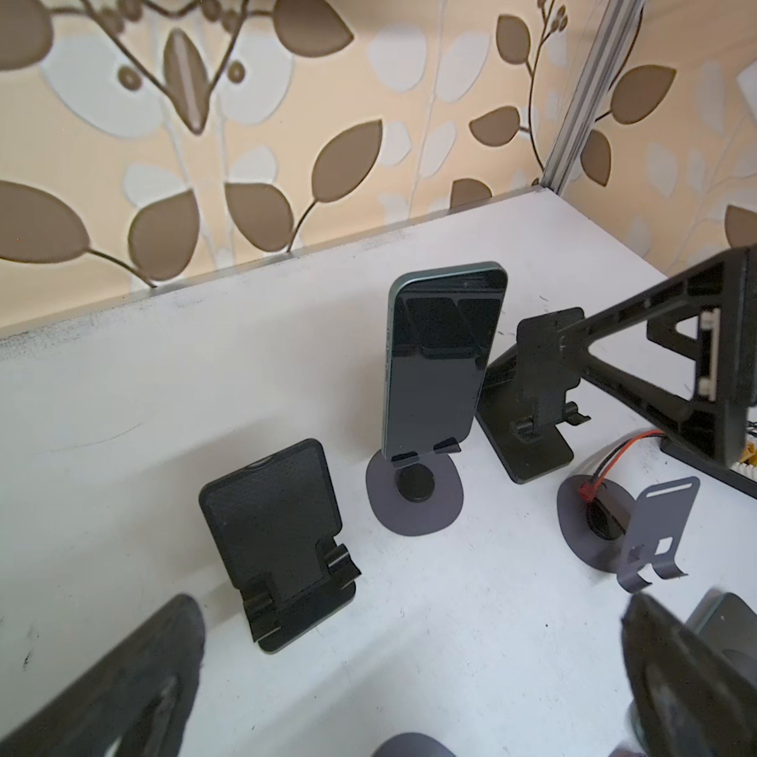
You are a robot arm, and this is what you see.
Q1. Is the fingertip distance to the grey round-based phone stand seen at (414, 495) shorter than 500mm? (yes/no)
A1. Yes

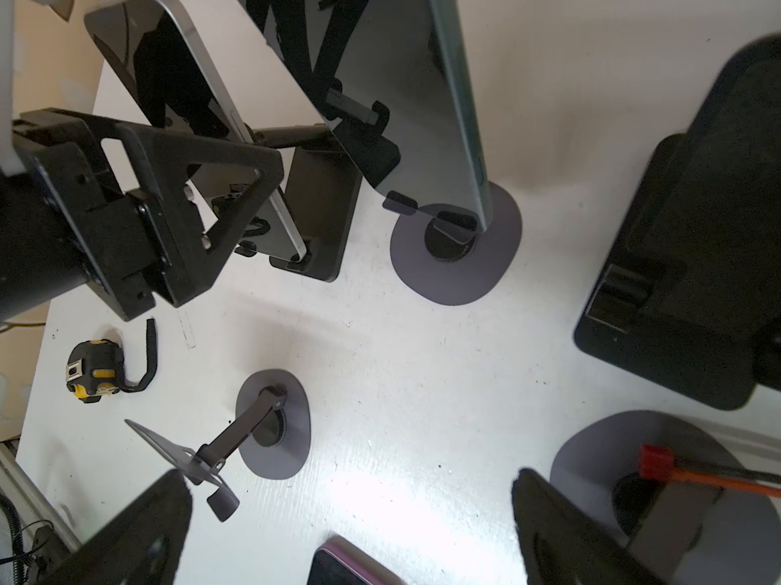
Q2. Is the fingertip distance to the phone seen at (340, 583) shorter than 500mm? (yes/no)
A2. Yes

